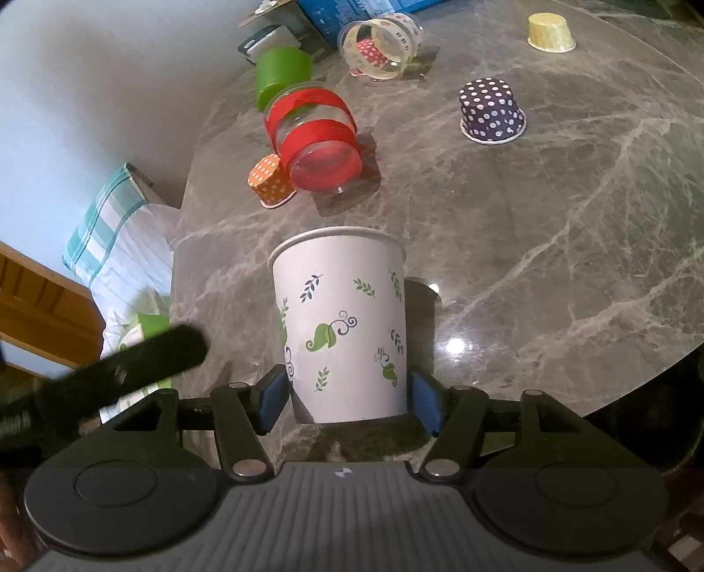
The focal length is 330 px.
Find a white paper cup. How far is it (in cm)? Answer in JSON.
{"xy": [341, 325], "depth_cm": 11.8}
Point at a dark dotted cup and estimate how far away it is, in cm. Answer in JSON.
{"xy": [491, 112], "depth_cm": 17.1}
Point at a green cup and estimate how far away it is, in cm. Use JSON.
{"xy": [281, 71], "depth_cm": 29.7}
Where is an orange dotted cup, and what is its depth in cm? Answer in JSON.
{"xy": [268, 180], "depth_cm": 25.8}
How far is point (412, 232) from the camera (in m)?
0.197
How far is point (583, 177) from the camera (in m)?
0.149
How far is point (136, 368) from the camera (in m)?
0.098
